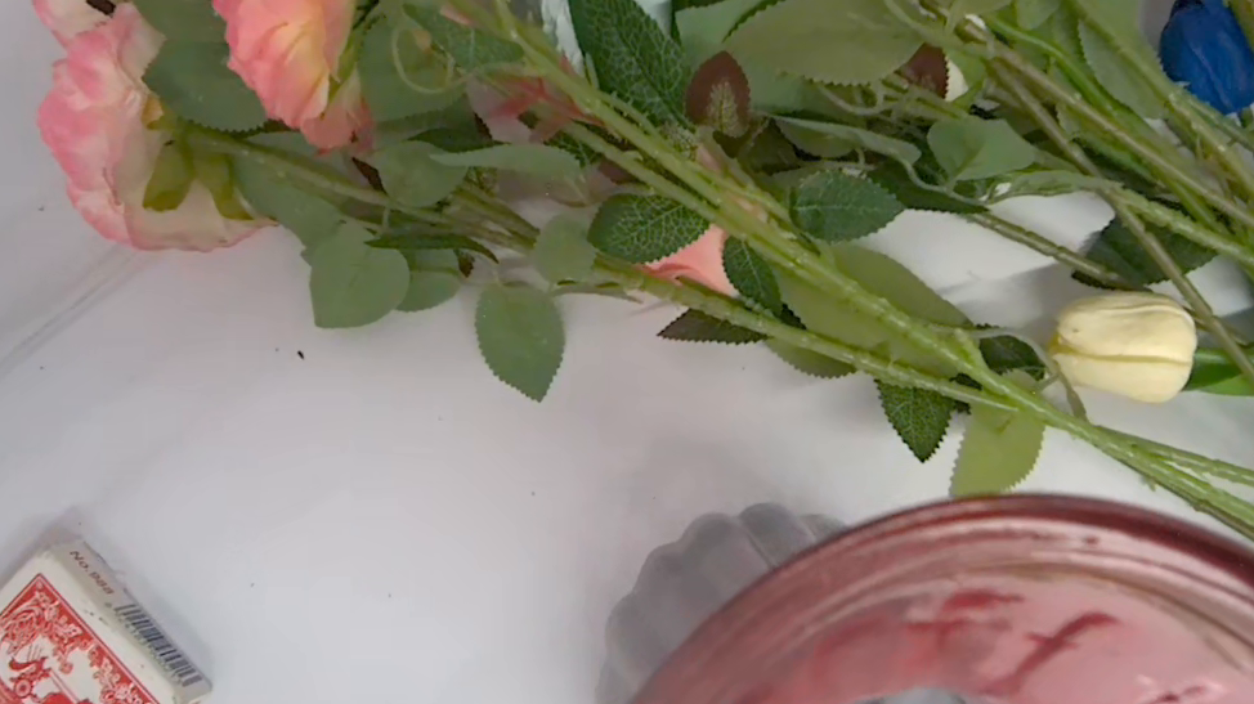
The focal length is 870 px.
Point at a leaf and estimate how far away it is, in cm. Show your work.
Position in the image: (520, 336)
Edge pixels: (520, 286), (520, 391)
Size in the image = 391 - 286 = 105 px
Physical size: about 3.3 cm
Depth = focal length * physical size / size in the image = 870 * 3.3 / 105 = 27.3 cm
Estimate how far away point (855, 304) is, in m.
0.247
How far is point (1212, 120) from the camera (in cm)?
29.8
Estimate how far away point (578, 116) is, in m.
0.243
